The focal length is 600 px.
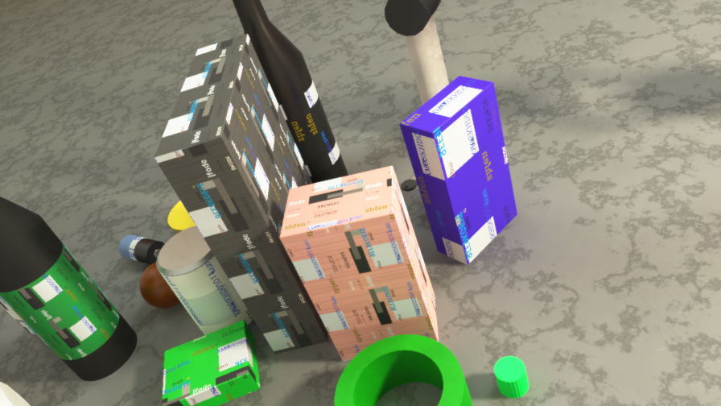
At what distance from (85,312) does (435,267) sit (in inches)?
14.74

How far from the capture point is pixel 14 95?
5.220ft

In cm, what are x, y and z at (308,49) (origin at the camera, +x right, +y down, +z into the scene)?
(-10.7, -31.5, 123.4)

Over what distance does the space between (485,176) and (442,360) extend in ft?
0.67

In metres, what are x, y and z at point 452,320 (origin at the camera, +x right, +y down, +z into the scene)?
(0.091, 0.115, 0.590)

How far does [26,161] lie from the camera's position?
1218mm

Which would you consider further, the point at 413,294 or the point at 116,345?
the point at 116,345

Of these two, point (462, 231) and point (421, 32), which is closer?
point (462, 231)

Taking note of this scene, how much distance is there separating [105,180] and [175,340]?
0.47 m

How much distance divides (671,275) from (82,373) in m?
0.62

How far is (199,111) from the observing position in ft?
1.68

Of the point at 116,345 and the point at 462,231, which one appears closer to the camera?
the point at 462,231

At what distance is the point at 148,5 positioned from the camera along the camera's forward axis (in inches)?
75.15

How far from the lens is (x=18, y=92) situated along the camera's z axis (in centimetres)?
160.3

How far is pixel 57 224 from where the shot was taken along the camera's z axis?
3.207 ft

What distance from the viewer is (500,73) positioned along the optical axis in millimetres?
929

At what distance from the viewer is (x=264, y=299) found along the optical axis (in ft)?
1.88
